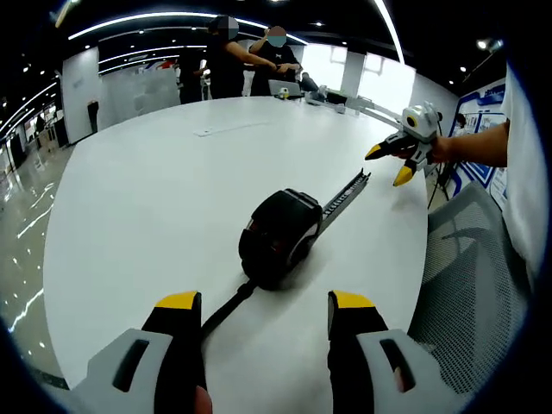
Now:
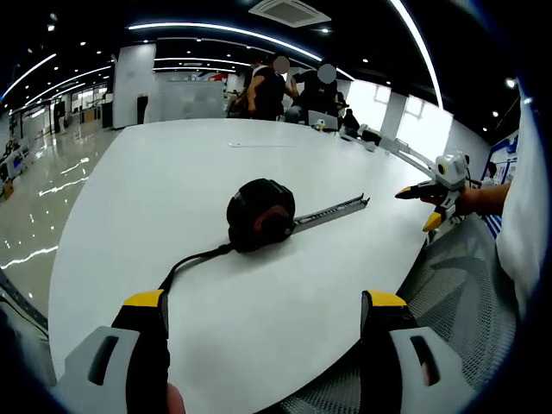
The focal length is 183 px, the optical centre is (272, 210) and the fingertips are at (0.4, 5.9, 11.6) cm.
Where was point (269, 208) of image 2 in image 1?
[302, 235]
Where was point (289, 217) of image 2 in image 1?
[316, 231]
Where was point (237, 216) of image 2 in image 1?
[257, 255]
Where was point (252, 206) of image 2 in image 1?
[277, 237]
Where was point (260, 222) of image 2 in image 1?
[291, 254]
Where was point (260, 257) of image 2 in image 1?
[291, 287]
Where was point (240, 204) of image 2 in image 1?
[259, 236]
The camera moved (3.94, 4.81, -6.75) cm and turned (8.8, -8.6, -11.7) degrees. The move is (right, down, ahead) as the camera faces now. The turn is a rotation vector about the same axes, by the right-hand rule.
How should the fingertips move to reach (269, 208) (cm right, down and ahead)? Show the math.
Same point in image 1: (302, 235)
Lens distortion: small
With the camera's turn undone = (302, 235) rotated by (-8.8, 8.6, 11.7) degrees = (323, 275)
Disparity in y = 275 − 208 = 67 px
Pixels from centre = 275 − 210 = 65 px
Depth = (focal length × move down − pixels from centre × move ahead) / disparity = (183 × 4.81 − 65 × (-6.75)) / 67 = (880.23 − (-438.75)) / 67 = 1318.98 / 67 = 19.7 cm
Right of the camera = (x − centre x) × depth / focal length = (269 − 272) × 19.7 / 183 = -0.3 cm
Down from the camera = (y − centre y) × depth / focal length = (208 − 210) × 19.7 / 183 = -0.2 cm
From the fingertips = (right, down, depth) − fingertips = (-0.3, -0.2, 19.7) − (0.4, 5.9, 11.6) = (-0.7, -6.1, 8.1) cm
If I closed now, would that point be between the fingertips? no
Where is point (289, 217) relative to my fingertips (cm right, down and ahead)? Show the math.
Same point in image 1: (316, 231)
Lens distortion: small
With the camera's turn undone = (316, 231) rotated by (-8.8, 8.6, 11.7) degrees = (340, 274)
Disparity in y = 274 − 217 = 57 px
Pixels from centre = 274 − 210 = 64 px
Depth = (focal length × move down − pixels from centre × move ahead) / disparity = (183 × 4.81 − 64 × (-6.75)) / 57 = (880.23 − (-432)) / 57 = 1312.23 / 57 = 23.0 cm
Right of the camera = (x − centre x) × depth / focal length = (289 − 272) × 23.0 / 183 = 2.1 cm
Down from the camera = (y − centre y) × depth / focal length = (217 − 210) × 23.0 / 183 = 0.9 cm
From the fingertips = (right, down, depth) − fingertips = (2.1, 0.9, 23.0) − (0.4, 5.9, 11.6) = (1.7, -5.0, 11.4) cm
If I closed now, would that point be between the fingertips? no
